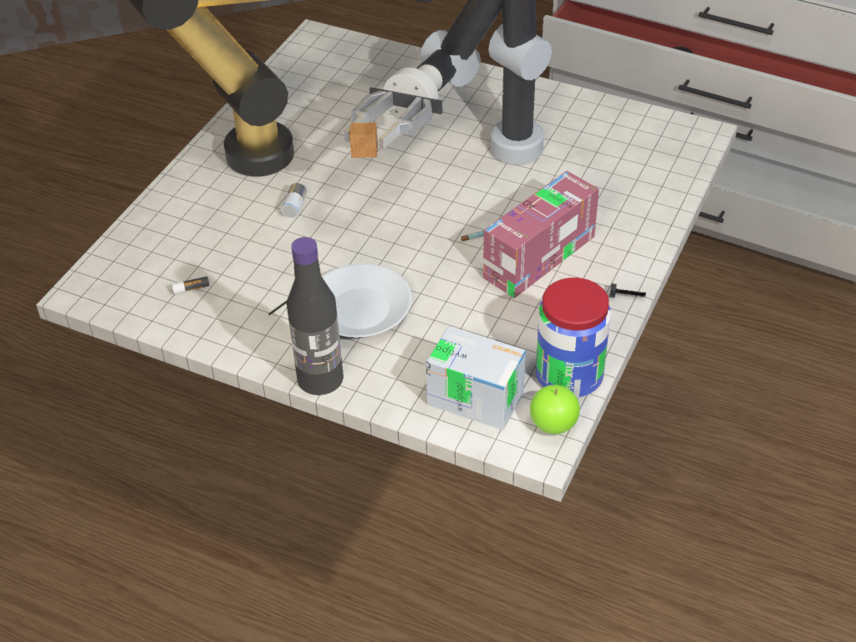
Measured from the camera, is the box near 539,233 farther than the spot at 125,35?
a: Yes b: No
b: No

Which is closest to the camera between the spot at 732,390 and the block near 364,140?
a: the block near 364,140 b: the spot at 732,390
a: the block near 364,140

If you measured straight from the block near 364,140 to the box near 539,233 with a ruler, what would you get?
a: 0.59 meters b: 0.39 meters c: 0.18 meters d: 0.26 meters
d: 0.26 meters

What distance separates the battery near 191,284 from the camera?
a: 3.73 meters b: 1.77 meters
b: 1.77 meters

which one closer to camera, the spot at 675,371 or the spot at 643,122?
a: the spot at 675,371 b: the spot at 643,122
b: the spot at 643,122

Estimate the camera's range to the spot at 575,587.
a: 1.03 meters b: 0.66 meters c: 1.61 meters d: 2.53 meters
d: 2.53 meters

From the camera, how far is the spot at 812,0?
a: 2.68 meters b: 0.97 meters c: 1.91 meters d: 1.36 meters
a: 2.68 meters

